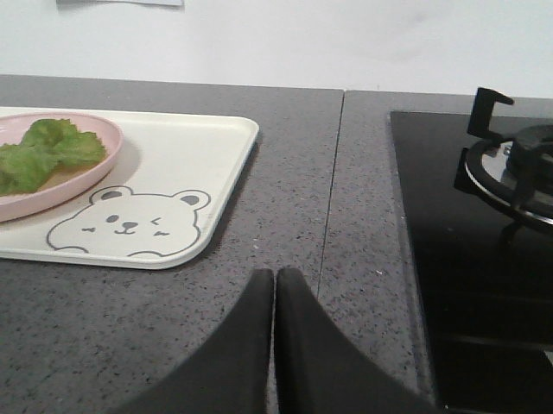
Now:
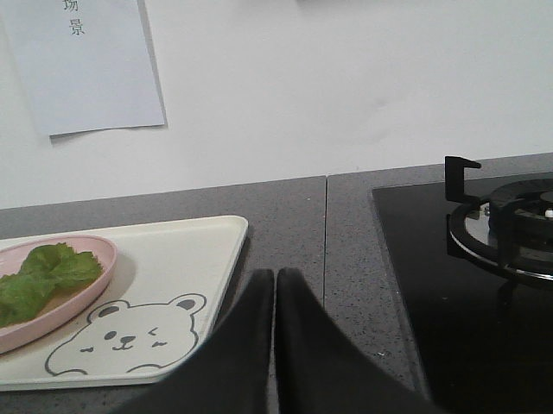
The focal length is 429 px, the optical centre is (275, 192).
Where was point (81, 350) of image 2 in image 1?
[83, 229]
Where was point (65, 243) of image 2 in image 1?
[68, 120]
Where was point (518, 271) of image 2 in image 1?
[527, 213]
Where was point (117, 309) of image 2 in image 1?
[120, 194]
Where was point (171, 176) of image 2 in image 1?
[181, 66]
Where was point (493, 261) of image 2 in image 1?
[506, 201]
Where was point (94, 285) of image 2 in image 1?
[98, 167]
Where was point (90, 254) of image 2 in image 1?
[94, 135]
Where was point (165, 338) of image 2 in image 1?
[167, 229]
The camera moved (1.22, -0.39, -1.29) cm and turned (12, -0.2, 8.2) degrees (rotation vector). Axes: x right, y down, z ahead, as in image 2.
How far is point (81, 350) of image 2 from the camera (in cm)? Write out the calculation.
Same point in image 1: (83, 229)
Lens distortion: small
Without the rotation = (83, 229) rotated by (-12, 0.2, -8.2) degrees = (90, 351)
Disparity in x = 90 − 81 = 9 px, too small to triangulate
Depth ≈ 33.5 cm
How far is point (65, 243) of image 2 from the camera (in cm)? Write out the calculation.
Same point in image 1: (68, 120)
Lens distortion: small
Without the rotation = (68, 120) rotated by (-12, 0.2, -8.2) degrees = (69, 240)
Disparity in x = 69 − 65 = 4 px, too small to triangulate
Depth ≈ 48.0 cm
